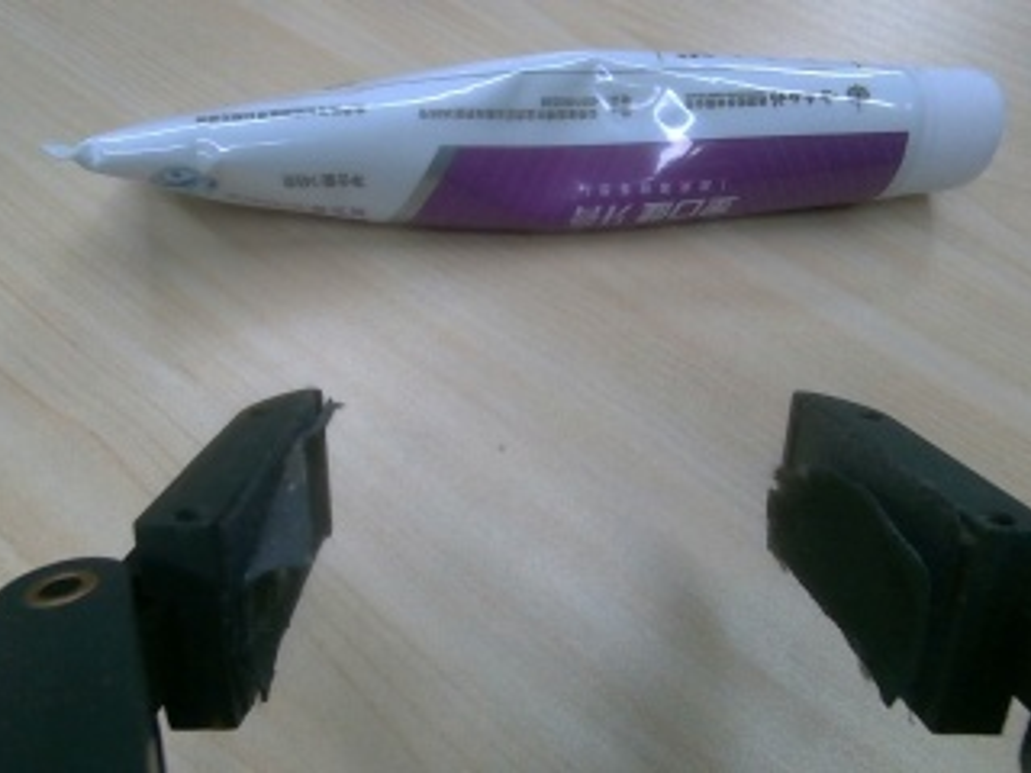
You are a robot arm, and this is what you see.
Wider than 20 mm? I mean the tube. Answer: yes
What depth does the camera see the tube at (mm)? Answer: Around 142 mm.
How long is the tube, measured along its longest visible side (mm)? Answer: Maybe 184 mm.
